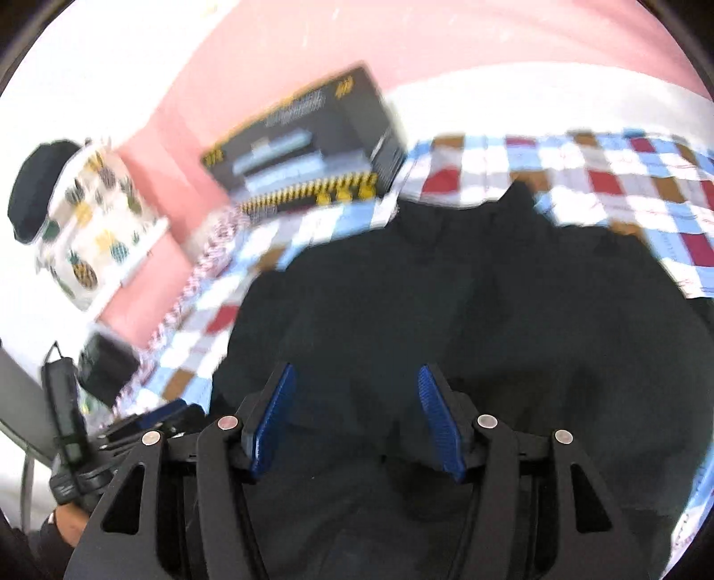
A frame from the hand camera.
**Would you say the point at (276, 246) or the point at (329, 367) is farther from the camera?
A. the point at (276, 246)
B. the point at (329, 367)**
A

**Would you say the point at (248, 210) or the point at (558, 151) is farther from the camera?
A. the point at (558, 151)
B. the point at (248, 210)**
B

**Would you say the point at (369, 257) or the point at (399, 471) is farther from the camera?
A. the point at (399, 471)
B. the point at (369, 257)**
B

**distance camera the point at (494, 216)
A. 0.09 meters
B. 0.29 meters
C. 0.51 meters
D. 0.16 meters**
B

